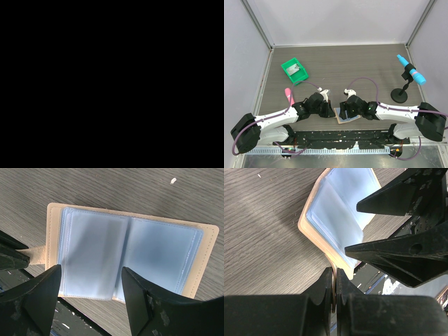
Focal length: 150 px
- How far is the tan card holder at (x=208, y=239) from me, looking through this camera (cm)? Answer in JSON.
- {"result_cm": 13.4}
- For alignment with the tan card holder at (x=208, y=239), what lateral step should the arm take (cm)? Answer in JSON. Use signs: + is right.
- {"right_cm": 10.6}
